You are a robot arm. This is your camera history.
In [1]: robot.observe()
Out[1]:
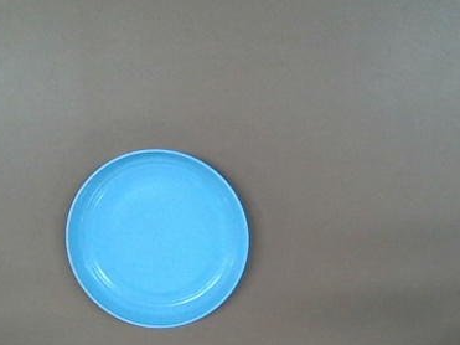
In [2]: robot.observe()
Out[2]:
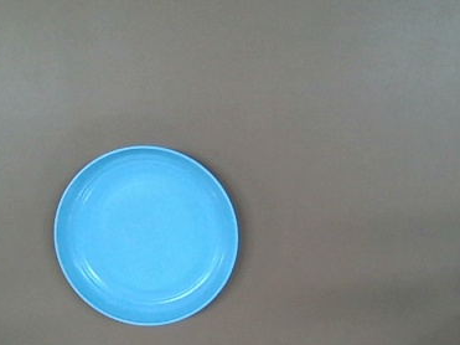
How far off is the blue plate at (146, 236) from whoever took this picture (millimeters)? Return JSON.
{"result_mm": 540}
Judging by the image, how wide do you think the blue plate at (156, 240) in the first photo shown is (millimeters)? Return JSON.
{"result_mm": 203}
